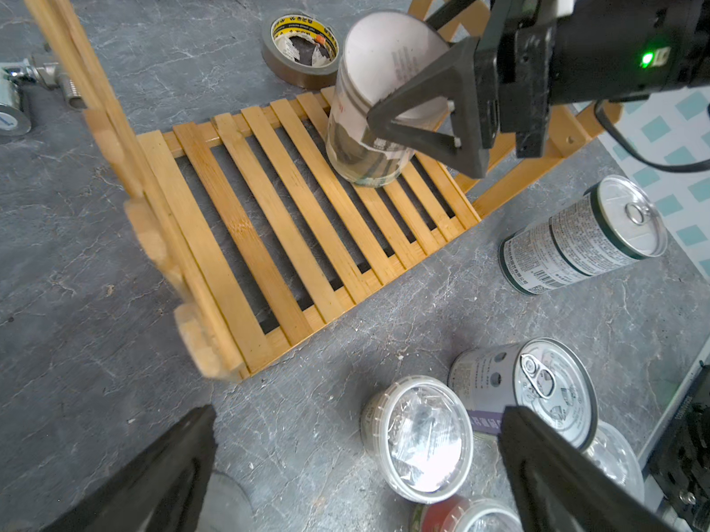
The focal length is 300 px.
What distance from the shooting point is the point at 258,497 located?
0.21 m

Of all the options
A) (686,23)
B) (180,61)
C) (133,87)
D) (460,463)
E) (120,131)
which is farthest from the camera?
(180,61)

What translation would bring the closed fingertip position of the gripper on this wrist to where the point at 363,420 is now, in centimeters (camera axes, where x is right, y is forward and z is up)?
(0.7, 14.1, -6.6)

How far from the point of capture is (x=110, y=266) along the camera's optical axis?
0.23 metres

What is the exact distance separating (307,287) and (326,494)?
0.15m

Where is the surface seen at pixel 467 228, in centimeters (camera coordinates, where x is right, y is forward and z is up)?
(12.5, 32.9, 4.0)

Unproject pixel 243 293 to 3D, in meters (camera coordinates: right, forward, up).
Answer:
(-0.092, 0.247, -0.021)

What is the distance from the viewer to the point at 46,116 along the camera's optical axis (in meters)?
0.25

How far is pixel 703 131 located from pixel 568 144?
465 mm

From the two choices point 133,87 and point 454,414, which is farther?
point 133,87

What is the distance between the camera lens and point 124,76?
28.3 centimetres

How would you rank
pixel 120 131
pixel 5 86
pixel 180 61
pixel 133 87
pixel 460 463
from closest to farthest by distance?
1. pixel 120 131
2. pixel 460 463
3. pixel 5 86
4. pixel 133 87
5. pixel 180 61

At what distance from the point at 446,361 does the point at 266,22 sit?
40.6 cm

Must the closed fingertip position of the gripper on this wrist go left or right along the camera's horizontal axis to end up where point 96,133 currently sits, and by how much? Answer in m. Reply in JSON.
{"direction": "left", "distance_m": 0.085}

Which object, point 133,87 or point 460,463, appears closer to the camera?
point 460,463

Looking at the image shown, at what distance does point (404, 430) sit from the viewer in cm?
19.7

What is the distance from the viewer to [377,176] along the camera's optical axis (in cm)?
28.0

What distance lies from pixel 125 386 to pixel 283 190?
0.627 feet

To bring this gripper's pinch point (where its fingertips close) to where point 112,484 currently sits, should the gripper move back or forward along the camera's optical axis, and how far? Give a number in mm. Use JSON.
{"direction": "back", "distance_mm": 30}

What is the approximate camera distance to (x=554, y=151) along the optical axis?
0.801 ft

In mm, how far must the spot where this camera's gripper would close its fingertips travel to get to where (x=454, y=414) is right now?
141

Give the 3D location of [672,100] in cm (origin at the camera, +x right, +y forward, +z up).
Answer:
(52.3, 48.3, 25.6)

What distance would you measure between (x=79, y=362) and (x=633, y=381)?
54.0 cm

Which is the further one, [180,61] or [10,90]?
[180,61]

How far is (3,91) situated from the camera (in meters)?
0.22

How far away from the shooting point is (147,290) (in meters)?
0.23

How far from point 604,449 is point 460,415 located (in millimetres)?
128
